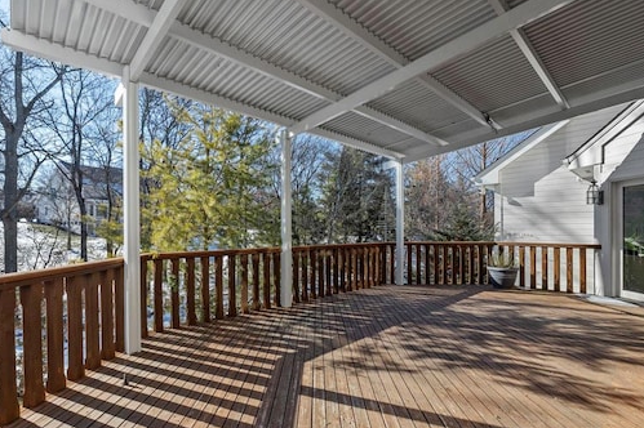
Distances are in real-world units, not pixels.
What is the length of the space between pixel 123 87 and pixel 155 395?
292cm

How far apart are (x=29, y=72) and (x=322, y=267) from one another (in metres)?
7.82

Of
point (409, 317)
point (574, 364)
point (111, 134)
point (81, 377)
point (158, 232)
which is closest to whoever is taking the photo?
point (81, 377)

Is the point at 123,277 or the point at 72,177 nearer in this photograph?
the point at 123,277

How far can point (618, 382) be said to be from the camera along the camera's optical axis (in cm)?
279

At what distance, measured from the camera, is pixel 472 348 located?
11.6 feet

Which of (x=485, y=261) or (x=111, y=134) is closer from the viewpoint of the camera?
(x=485, y=261)

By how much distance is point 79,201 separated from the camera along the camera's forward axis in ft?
26.5

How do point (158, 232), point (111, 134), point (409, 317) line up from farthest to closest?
1. point (111, 134)
2. point (158, 232)
3. point (409, 317)

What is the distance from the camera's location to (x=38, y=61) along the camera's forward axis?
297 inches

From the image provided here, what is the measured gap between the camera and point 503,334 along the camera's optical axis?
4011mm

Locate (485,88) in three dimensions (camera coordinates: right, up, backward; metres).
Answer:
(2.02, 1.55, -4.49)

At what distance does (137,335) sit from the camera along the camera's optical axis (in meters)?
3.21

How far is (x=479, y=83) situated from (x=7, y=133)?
9.07 metres

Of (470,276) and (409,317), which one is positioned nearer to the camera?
(409,317)

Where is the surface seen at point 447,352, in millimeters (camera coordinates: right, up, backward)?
(1226, -1379, -3415)

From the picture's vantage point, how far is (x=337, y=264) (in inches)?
247

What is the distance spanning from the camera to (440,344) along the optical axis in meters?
3.63

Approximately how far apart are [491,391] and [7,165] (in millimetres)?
9387

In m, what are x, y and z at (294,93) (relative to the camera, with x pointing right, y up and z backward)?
(-0.36, 1.52, -4.41)

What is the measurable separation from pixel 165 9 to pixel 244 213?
4861mm

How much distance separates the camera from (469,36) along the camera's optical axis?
3104 mm

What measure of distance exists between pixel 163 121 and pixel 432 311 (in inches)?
325
